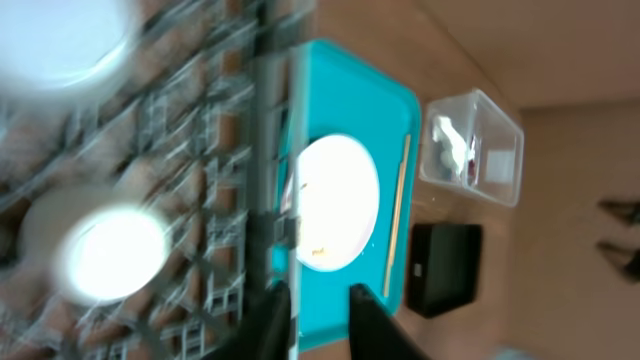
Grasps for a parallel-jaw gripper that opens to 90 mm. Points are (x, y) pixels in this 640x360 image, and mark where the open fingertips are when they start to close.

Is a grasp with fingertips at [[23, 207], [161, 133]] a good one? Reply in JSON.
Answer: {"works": false, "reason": "slips"}

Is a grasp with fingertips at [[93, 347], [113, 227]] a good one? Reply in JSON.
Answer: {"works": false, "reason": "finger_hits_object"}

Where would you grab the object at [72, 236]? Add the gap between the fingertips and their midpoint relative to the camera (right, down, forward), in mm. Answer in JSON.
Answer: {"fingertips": [[29, 294], [148, 192]], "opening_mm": 83, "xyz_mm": [-142, 36, 202]}

